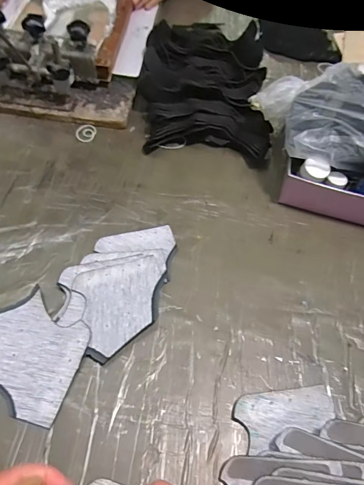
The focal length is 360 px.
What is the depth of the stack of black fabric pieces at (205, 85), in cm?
68.8
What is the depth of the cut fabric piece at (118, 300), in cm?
43.9
